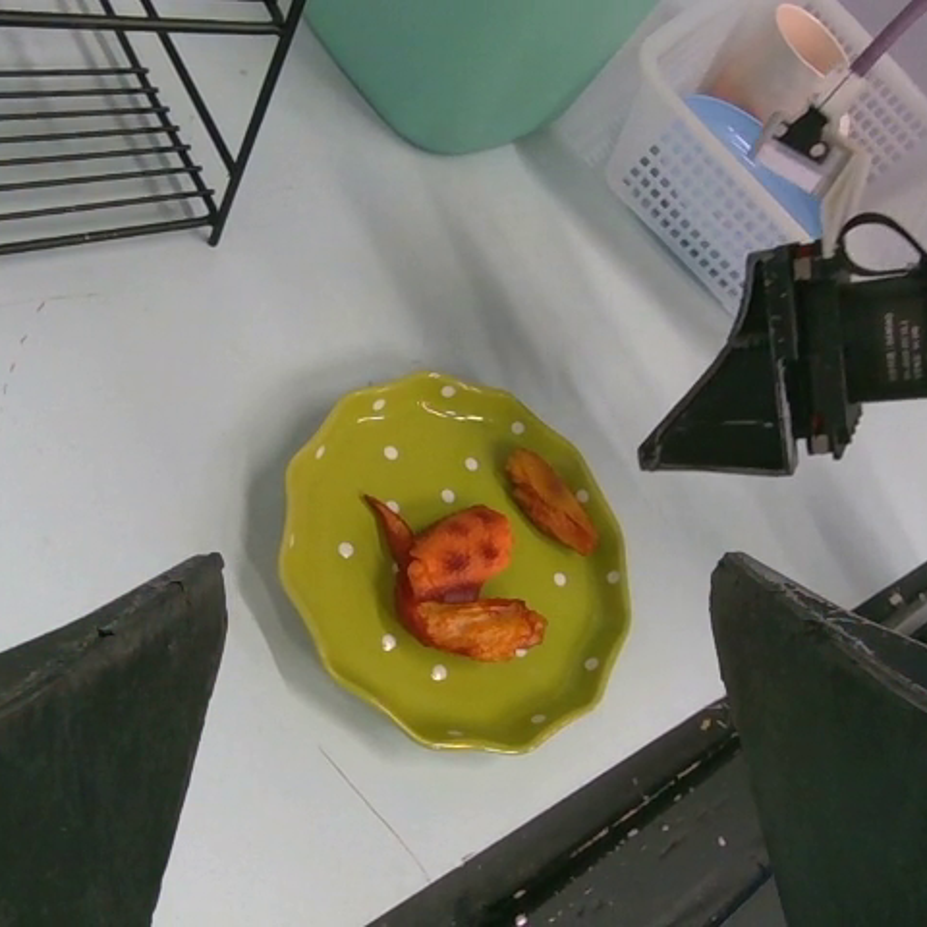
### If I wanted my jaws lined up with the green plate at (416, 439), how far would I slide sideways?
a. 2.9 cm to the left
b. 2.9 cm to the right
a

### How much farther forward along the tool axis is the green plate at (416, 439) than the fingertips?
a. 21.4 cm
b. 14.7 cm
a

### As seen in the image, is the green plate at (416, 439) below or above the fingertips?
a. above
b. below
a

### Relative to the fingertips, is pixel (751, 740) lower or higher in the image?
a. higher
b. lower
b

